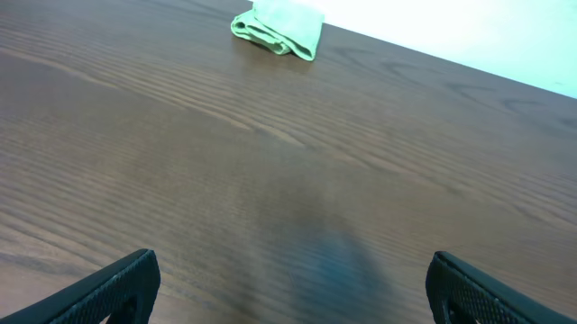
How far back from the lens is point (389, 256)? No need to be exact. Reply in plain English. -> 25 cm, roughly.
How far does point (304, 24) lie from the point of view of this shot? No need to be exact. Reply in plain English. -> 46 cm from the camera.
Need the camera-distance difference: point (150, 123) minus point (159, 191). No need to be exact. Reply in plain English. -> Roughly 5 cm farther from the camera.
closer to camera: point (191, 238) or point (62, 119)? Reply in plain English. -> Point (191, 238) is the nearer one.
